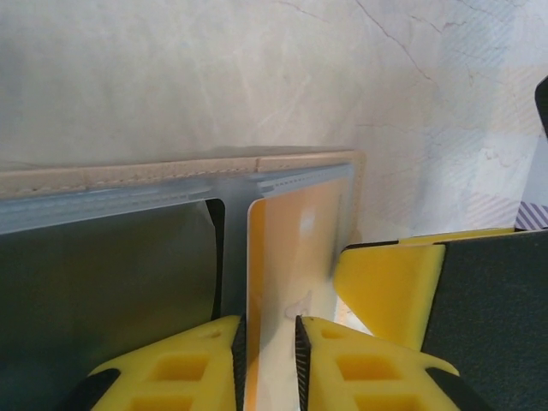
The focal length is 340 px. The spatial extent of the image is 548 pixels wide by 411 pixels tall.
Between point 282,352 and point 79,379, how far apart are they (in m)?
0.067

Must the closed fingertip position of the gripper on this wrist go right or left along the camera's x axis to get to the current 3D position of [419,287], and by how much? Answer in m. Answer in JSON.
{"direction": "right", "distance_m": 0.039}

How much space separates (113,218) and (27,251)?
16 mm

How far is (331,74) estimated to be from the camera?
10.9 cm

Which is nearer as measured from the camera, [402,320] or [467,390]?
[467,390]

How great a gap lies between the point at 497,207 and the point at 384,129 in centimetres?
25.2

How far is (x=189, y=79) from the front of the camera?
0.076 m

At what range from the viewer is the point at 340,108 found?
0.381 ft

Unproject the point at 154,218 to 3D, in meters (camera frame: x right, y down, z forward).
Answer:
(-0.026, 0.003, 0.077)

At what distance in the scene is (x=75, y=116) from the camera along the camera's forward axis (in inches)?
2.46

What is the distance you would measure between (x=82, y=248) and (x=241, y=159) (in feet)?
0.143

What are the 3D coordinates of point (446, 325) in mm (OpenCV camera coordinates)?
(46, 31, 87)

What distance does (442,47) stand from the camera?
0.157 m

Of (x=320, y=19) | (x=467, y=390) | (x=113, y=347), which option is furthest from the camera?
(x=320, y=19)

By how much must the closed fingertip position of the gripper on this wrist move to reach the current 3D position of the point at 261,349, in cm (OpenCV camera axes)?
(-0.3, 1.1, 1.5)

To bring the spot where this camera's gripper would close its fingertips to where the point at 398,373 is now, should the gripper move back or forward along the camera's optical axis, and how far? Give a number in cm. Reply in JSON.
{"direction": "back", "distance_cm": 3.0}

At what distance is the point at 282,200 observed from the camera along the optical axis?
99 millimetres

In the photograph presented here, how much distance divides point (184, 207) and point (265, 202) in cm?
2.2

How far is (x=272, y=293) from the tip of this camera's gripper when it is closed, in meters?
0.015

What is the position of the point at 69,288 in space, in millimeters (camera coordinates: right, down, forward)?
(-41, 17, 68)

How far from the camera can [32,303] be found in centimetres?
6.4

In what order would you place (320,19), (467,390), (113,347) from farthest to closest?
1. (320,19)
2. (113,347)
3. (467,390)

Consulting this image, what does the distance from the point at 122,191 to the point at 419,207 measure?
0.541 feet

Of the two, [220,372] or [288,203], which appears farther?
[288,203]

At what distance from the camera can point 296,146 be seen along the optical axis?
10.6 cm

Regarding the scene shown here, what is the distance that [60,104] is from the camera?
6.0 centimetres

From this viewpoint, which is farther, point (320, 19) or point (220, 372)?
point (320, 19)
